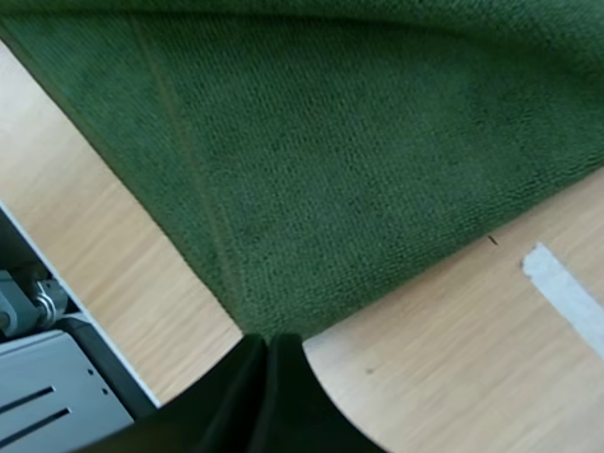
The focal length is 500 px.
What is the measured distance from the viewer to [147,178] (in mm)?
206

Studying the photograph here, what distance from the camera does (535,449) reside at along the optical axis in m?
0.17

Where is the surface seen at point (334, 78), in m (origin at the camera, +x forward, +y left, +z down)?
(0.189, -0.013, -0.057)

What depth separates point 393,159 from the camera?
0.18m

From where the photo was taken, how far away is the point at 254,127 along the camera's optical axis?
0.638 ft

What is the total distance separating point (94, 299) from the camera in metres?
0.21

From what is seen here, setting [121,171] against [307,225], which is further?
[121,171]

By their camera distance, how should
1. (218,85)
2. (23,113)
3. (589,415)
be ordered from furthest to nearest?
(23,113) → (218,85) → (589,415)

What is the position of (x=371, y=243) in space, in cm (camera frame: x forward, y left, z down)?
(18.4, -2.6, 0.6)

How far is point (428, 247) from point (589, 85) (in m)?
0.08

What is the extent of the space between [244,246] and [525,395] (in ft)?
0.38

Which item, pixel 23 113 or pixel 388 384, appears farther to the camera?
pixel 23 113

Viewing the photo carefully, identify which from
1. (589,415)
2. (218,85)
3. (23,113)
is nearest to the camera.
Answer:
(589,415)

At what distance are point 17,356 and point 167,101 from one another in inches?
26.33

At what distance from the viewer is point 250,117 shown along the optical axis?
195mm

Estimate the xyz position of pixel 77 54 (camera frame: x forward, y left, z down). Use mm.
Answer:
(214, 96, -74)

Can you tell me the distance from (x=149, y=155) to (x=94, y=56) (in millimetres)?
51

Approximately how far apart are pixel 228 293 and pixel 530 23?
147 mm

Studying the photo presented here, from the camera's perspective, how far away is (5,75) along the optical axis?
0.729ft

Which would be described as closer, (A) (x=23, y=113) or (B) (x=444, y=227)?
(B) (x=444, y=227)

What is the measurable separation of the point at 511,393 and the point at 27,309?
83.1 cm

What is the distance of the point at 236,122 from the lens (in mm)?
196

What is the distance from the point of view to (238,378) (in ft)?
0.29
